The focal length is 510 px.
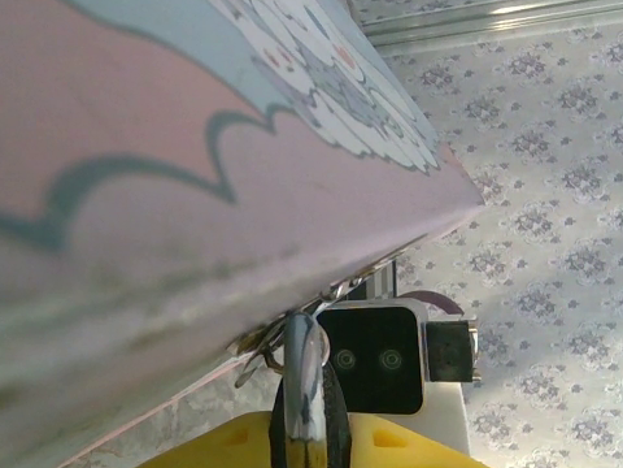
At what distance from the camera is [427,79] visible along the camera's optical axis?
0.800 m

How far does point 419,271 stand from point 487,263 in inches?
3.84

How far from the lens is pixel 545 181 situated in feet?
2.397

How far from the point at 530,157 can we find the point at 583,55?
159 millimetres

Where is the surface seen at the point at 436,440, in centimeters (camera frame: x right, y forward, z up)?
(4.9, 19.5, -8.0)

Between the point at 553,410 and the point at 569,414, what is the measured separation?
0.063 feet

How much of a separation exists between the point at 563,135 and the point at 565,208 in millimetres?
104

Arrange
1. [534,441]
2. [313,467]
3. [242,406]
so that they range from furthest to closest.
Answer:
1. [534,441]
2. [242,406]
3. [313,467]

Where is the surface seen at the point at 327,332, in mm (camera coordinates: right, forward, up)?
(6, 198, -38)

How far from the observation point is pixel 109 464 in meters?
0.200

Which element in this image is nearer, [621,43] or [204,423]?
[204,423]

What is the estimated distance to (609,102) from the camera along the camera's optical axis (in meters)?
0.714

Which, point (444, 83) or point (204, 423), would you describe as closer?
point (204, 423)

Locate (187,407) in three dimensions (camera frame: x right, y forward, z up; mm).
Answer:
(-64, 258, -89)

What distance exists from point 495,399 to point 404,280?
21.2 centimetres

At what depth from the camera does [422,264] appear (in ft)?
2.538

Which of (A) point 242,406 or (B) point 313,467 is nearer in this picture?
(B) point 313,467

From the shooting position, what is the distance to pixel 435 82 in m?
0.796

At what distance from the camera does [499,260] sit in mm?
739

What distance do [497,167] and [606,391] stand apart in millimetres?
339

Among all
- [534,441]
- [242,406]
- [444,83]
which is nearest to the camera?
[242,406]

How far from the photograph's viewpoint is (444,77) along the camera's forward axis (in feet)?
2.598

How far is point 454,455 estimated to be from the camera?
0.072 meters
